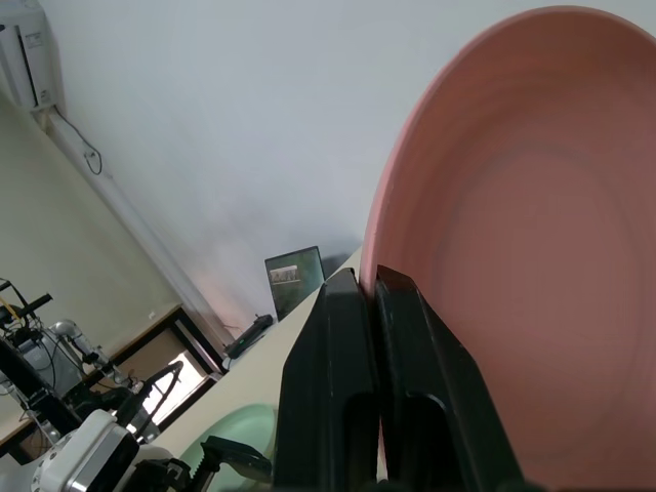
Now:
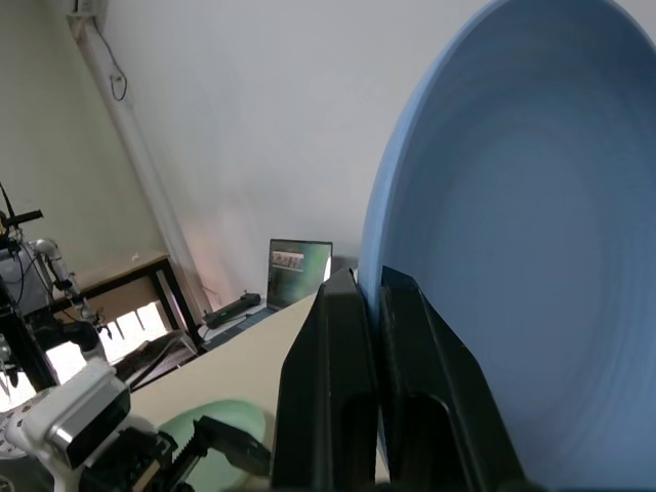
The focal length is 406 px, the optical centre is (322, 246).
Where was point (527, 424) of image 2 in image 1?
hidden
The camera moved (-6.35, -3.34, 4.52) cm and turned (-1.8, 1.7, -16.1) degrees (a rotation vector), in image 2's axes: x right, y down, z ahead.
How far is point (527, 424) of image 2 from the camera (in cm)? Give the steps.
Match in image 1: hidden, so can't triangulate
Depth by eye ≈ 14.2 cm
